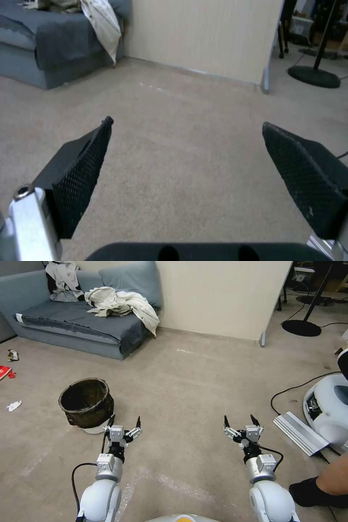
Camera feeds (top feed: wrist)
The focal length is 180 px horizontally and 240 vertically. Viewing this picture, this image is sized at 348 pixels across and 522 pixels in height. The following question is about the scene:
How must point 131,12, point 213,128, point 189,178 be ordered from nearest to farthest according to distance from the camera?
point 189,178, point 213,128, point 131,12

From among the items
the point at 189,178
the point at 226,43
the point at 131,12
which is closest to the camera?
the point at 189,178

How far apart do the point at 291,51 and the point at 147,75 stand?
85.66 inches

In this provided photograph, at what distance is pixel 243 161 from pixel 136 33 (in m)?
1.193

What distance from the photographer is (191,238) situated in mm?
412

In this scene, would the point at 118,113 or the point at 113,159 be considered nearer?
the point at 113,159

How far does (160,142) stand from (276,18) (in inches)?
39.61

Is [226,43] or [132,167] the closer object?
[132,167]

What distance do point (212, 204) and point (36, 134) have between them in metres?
0.670

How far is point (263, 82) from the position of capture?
3.937 ft

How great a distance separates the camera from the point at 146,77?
1221mm

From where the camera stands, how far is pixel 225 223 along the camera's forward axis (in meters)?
0.447

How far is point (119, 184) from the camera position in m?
0.513

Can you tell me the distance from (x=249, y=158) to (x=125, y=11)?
47.44 inches

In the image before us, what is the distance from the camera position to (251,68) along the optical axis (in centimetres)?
124.7

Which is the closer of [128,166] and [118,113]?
[128,166]

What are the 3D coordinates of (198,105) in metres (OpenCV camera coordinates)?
(0.134, -0.104, 0.951)

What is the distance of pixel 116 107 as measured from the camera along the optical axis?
0.873m

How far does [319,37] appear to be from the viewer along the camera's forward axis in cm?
299.1

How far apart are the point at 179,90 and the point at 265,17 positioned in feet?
2.168

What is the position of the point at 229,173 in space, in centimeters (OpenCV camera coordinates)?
(18.3, 10.3, 58.4)

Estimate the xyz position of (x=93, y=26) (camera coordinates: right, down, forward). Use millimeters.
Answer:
(-502, -496, 1100)

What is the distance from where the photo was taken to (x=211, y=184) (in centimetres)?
54.3
